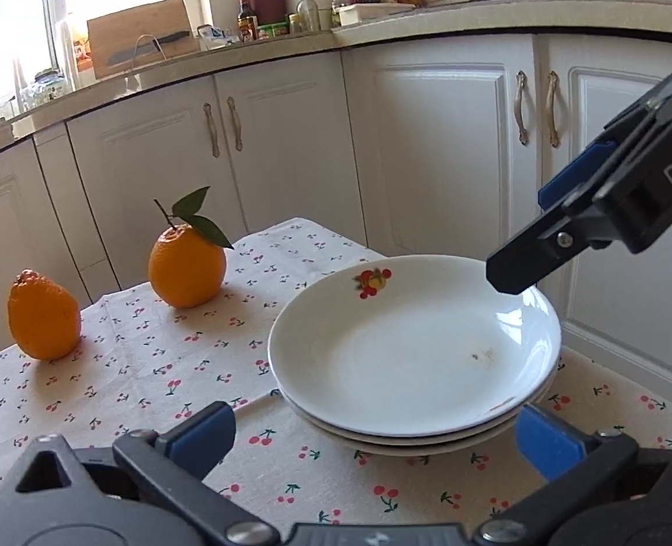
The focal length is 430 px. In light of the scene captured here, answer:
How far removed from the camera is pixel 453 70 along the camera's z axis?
0.824 metres

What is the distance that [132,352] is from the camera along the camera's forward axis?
14.60 inches

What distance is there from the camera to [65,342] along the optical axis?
375mm

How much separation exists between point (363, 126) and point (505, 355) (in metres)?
1.037

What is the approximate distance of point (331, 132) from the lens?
1208mm

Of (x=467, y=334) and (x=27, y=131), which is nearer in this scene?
(x=467, y=334)

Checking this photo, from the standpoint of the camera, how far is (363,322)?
32.6 cm

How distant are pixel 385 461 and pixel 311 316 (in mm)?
120

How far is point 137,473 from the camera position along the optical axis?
0.078 m

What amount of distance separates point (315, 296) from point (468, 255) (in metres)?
0.782

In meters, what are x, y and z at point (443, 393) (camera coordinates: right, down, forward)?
(0.066, 0.075, 0.256)

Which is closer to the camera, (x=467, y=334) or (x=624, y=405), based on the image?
(x=624, y=405)

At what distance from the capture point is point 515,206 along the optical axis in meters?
0.834

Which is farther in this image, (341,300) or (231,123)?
(231,123)

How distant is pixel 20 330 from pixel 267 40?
0.914 meters

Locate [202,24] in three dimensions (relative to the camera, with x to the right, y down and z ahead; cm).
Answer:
(-50.4, -91.0, 134.4)

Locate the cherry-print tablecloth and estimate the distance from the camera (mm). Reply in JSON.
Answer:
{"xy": [150, 378], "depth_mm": 332}

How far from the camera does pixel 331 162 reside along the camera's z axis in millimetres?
1243
